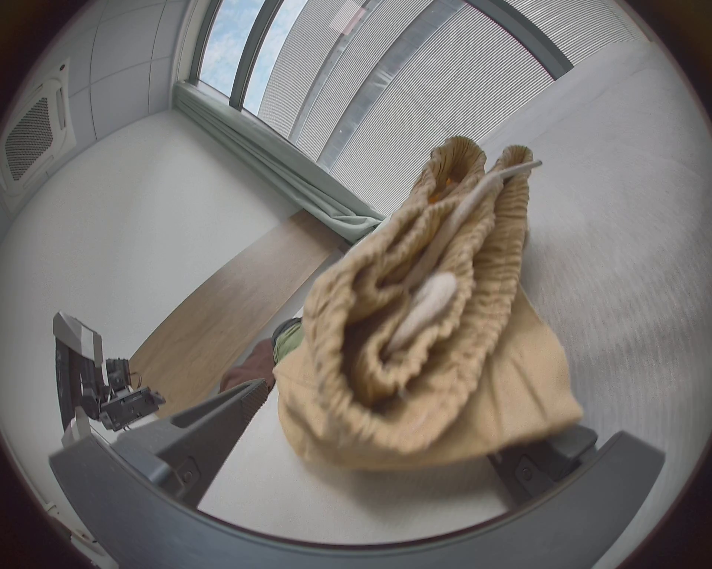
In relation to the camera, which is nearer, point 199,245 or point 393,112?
point 393,112

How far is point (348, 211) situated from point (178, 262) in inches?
40.86

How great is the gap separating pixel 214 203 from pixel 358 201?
3.145ft

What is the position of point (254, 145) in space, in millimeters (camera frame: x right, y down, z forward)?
(-717, -989, 1083)

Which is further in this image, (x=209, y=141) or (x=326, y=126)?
(x=209, y=141)

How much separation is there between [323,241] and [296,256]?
0.791 feet

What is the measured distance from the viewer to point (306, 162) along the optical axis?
1054 millimetres

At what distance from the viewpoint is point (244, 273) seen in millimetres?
949

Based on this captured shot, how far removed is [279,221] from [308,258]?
349mm

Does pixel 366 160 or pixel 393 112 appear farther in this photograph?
pixel 366 160

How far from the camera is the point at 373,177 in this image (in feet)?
3.417

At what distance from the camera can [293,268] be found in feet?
3.622

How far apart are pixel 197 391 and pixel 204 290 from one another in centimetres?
47.9

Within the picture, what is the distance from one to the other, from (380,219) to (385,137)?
1.549ft

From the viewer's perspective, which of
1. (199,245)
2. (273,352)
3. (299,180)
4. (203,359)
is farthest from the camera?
(299,180)

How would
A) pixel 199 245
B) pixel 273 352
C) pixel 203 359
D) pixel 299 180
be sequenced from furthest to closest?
pixel 299 180 > pixel 199 245 > pixel 203 359 > pixel 273 352

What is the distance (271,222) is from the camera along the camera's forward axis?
3.917 feet

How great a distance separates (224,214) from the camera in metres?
1.048

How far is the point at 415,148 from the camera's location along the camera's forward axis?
843 millimetres

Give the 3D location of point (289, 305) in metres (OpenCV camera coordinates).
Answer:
(-0.367, 0.112, 1.027)

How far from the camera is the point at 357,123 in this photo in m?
0.872

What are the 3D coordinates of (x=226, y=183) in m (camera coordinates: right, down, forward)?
(-0.936, -0.732, 1.127)

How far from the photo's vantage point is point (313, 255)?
1.206m
